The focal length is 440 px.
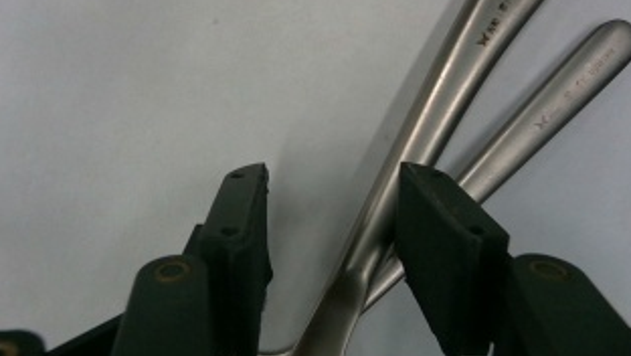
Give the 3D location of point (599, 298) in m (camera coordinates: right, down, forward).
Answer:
(0.040, 0.017, 0.063)

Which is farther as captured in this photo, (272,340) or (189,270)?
(272,340)

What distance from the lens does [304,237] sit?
12.2 centimetres

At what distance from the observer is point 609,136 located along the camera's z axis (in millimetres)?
125

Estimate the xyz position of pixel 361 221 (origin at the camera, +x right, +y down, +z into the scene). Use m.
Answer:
(0.012, 0.012, 0.120)

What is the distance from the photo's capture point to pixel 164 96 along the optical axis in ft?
0.386

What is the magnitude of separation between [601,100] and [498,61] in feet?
0.103

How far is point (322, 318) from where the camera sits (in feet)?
0.387

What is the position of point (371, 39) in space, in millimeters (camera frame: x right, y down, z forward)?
(15, -38, 120)

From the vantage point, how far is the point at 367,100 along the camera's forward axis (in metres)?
0.121

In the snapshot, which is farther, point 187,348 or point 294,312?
point 294,312

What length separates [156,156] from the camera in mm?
119

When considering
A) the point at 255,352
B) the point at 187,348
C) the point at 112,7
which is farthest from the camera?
the point at 112,7

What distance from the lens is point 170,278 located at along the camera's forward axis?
0.066 meters

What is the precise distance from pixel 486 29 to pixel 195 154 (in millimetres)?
85

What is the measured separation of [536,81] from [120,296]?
5.12 inches

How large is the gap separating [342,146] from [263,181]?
0.034 meters

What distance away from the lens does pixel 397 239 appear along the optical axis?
0.117 metres

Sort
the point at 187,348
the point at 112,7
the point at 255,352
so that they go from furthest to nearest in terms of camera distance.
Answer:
1. the point at 112,7
2. the point at 255,352
3. the point at 187,348

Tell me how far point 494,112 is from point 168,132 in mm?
90

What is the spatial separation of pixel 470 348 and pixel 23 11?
13.5cm

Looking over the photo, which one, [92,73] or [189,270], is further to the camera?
[92,73]

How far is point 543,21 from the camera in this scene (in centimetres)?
12.2
